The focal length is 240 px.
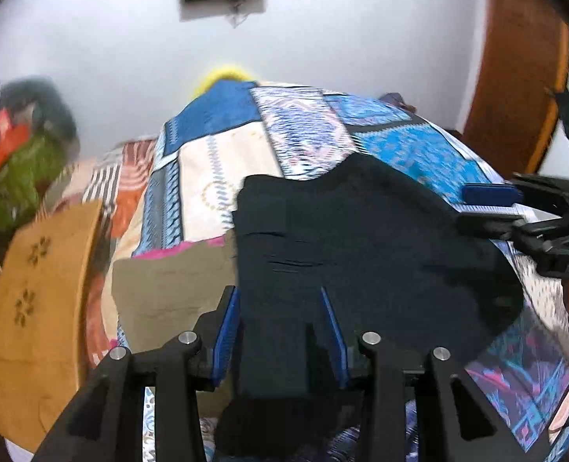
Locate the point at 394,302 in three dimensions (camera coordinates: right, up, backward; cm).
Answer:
(8.6, -5.6, -16.8)

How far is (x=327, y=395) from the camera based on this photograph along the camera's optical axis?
0.122 meters

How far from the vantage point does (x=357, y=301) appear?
17.0 centimetres

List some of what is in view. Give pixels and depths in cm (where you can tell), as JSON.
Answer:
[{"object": "patchwork bedspread", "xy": [208, 167], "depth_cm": 36.3}, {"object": "brown door", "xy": [515, 77]}, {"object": "black pants", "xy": [358, 246], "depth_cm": 20.4}, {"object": "folded khaki garment", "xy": [169, 281], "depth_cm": 21.3}, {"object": "wooden board", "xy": [40, 304]}]

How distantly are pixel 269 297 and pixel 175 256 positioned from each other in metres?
0.140

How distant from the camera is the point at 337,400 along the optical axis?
0.393 ft

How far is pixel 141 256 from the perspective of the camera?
0.828ft

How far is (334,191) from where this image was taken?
9.61 inches

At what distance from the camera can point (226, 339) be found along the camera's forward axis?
8.1cm

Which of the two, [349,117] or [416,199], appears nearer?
[416,199]

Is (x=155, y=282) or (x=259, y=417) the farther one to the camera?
(x=155, y=282)

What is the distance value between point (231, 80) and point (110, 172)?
1.356ft

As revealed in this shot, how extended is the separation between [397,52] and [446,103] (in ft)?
2.654

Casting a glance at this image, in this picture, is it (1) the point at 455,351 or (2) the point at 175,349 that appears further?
(1) the point at 455,351

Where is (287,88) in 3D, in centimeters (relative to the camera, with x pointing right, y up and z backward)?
(0.8, 32.7, -48.3)

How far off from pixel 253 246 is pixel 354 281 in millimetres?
86

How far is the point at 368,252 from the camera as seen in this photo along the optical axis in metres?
0.200

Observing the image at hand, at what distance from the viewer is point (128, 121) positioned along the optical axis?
978 mm
